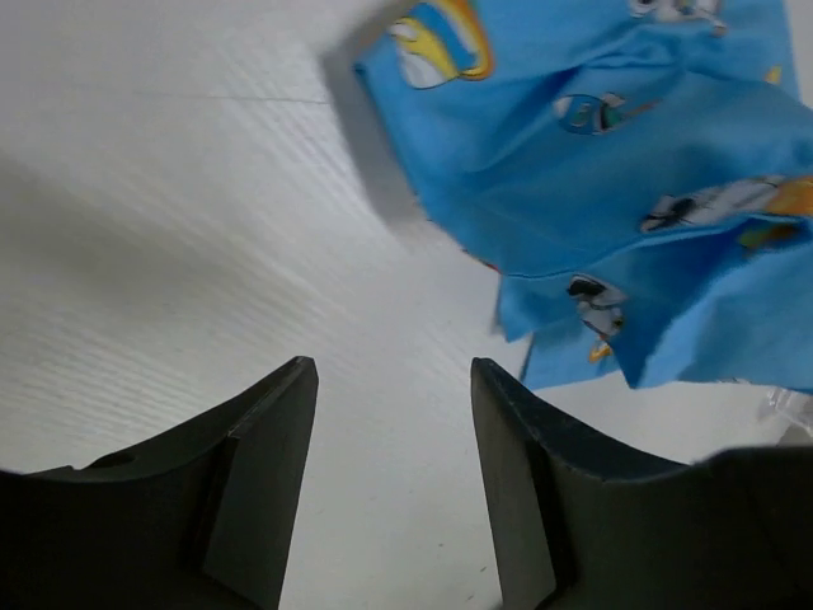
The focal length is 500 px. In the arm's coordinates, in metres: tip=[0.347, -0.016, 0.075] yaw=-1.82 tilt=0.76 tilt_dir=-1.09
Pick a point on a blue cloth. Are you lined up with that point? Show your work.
Blue cloth: at (611, 149)
Spot straight below the gripper: (309, 306)
Error right in the image ≈ 0.134 m
Error up in the image ≈ 0.053 m
Image right, in the arm's axes = (cos(yaw), sin(yaw)) = (cos(-1.82), sin(-1.82)) = (-0.247, -0.969)
Image up, in the arm's axes = (-sin(yaw), cos(yaw)) = (0.969, -0.247)
Move = error right × image right + error up × image up = 0.134 × (-0.247, -0.969) + 0.053 × (0.969, -0.247) = (0.018, -0.143) m
Goal = tip + move = (0.347, -0.016) + (0.018, -0.143) = (0.365, -0.159) m
Distance to move = √(0.018² + (-0.143)²) = 0.144 m
Lined up (within 0.02 m)? 0.144 ≥ 0.02, so no
